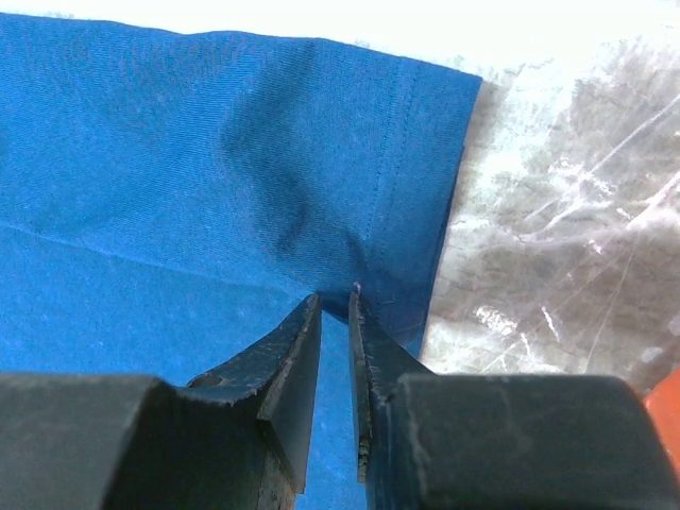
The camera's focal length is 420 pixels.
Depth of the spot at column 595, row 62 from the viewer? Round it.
0.13 m
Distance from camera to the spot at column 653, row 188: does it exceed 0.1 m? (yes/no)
yes
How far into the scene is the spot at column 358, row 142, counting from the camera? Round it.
0.14 m
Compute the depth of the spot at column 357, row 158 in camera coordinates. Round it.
0.14 m
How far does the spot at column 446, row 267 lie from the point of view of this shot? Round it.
0.16 m
